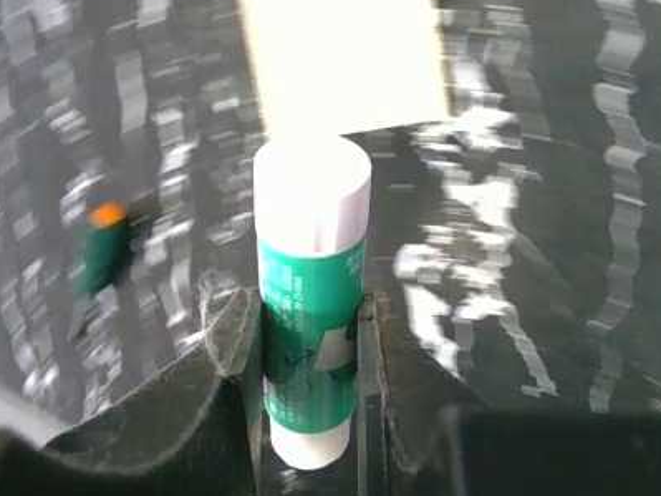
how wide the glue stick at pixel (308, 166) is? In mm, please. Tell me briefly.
Measured across, the glue stick at pixel (308, 166) comes to 17 mm.

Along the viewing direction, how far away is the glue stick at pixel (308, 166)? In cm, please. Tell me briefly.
In camera coordinates, the glue stick at pixel (308, 166) has a depth of 12.0 cm.

